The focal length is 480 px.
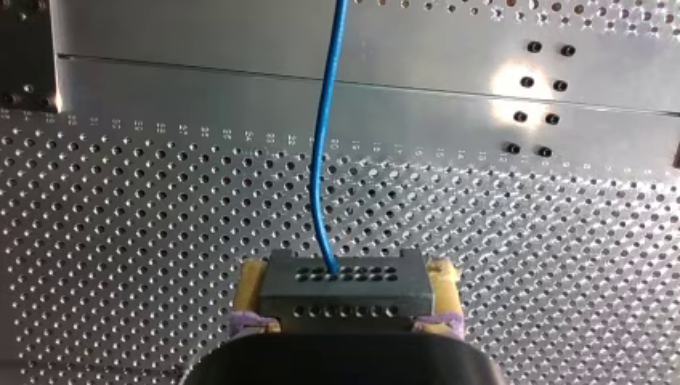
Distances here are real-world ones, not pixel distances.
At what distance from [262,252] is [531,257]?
0.272 m

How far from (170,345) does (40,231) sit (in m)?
0.171

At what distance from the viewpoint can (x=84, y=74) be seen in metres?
0.428

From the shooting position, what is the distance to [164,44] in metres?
0.420

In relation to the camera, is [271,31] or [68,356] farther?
[68,356]

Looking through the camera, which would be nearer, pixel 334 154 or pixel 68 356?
pixel 334 154

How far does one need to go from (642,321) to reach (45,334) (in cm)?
62.8

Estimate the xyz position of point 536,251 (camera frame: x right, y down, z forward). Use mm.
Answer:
(195, 45, 486)

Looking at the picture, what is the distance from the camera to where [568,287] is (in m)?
0.499

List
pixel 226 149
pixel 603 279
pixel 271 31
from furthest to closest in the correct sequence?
pixel 603 279 → pixel 226 149 → pixel 271 31

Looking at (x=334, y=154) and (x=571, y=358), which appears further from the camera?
(x=571, y=358)

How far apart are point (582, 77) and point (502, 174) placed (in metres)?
0.108

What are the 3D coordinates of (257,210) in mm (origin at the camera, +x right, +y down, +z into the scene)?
(-82, 5, 468)

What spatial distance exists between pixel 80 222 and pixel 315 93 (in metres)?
0.258

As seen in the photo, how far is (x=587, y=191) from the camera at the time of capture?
0.468 metres

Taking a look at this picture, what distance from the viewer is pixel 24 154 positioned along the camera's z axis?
448 mm

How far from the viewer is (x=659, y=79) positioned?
436 mm

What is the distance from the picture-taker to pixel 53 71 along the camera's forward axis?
1.385 feet

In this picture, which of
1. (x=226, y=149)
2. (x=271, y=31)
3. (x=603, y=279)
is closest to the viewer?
(x=271, y=31)

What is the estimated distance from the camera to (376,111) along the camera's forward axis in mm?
441

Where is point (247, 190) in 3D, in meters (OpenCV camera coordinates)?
(-0.090, -0.015, 0.461)

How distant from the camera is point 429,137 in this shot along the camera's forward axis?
449 millimetres

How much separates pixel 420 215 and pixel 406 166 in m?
0.052
